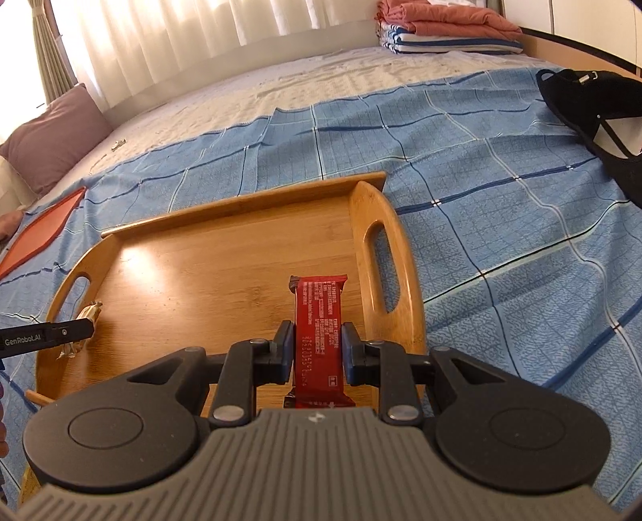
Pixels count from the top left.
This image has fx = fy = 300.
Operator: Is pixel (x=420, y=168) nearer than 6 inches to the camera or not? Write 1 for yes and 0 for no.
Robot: 0
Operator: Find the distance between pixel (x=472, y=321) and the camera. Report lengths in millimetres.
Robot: 176 millimetres
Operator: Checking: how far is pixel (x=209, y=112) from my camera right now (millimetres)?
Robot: 784 millimetres
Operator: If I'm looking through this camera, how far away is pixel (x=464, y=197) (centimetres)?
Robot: 26.2 centimetres
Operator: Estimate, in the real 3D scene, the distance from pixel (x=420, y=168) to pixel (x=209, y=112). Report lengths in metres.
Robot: 0.730 metres
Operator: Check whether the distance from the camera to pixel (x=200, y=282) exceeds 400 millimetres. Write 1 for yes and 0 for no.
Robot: 0
